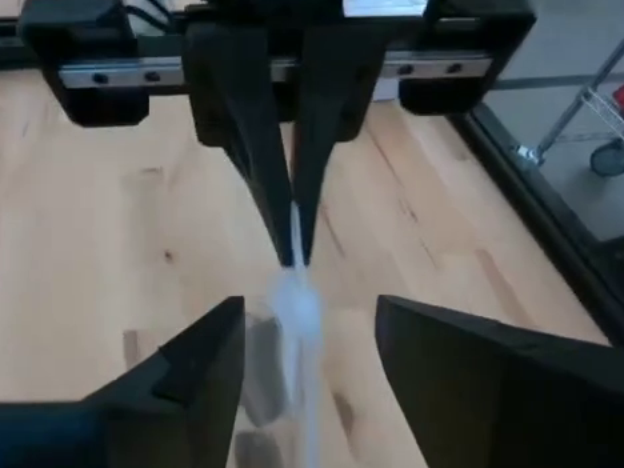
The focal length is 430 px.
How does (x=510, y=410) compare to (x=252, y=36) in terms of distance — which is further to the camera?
(x=252, y=36)

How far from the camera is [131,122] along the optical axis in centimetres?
19.1

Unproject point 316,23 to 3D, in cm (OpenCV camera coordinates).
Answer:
(0.1, -7.7, 15.9)

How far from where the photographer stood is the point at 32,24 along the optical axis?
0.441 feet

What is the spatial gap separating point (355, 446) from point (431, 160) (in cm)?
28.9

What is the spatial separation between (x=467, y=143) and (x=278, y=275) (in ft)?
0.875

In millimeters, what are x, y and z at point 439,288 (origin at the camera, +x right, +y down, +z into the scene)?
(101, 44, 356)

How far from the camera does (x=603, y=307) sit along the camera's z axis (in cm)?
36.0

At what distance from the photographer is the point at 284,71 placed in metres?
0.167

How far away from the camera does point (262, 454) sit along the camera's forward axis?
0.259 meters

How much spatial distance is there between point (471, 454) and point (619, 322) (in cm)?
34.6

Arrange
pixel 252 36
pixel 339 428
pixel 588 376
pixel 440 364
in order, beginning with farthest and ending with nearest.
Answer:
pixel 339 428, pixel 252 36, pixel 440 364, pixel 588 376

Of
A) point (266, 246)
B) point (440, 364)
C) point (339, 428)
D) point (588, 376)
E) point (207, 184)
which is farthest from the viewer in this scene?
point (207, 184)

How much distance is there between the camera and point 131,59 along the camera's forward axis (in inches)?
6.33

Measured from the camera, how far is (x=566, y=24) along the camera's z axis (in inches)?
95.55

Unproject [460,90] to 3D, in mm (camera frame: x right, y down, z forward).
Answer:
(68, -67, 207)

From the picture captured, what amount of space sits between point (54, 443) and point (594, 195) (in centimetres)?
185.7

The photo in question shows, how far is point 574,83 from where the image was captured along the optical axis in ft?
6.757

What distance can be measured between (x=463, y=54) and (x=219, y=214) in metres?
0.238

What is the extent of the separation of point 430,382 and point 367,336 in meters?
0.238

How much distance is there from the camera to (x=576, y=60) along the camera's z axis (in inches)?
86.44

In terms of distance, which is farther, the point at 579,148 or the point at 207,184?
the point at 579,148

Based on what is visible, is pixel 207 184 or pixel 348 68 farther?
pixel 207 184
